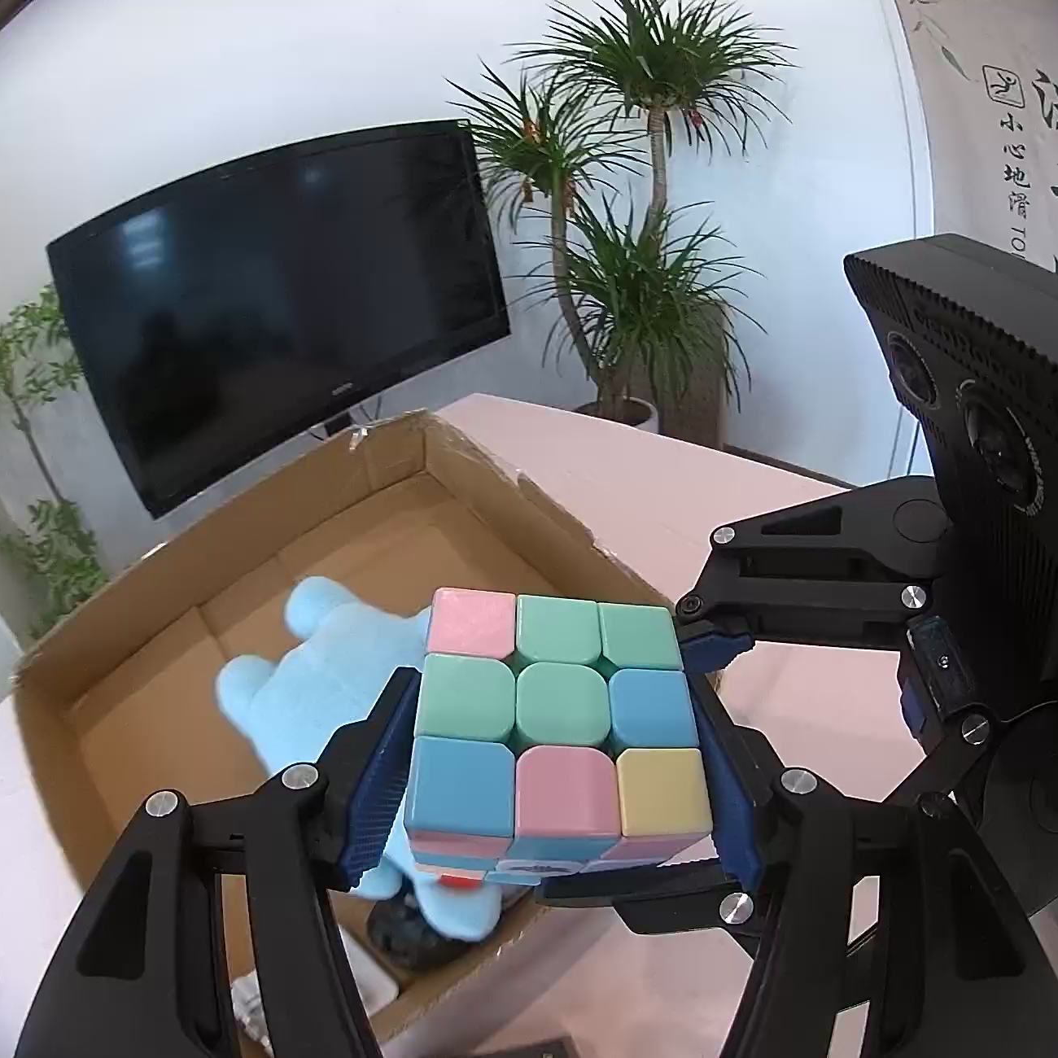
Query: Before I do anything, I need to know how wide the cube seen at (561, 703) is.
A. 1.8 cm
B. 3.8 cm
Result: A. 1.8 cm
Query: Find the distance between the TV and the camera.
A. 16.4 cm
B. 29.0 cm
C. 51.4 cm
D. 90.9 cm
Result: D. 90.9 cm
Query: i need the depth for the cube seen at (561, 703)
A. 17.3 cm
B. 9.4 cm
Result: B. 9.4 cm
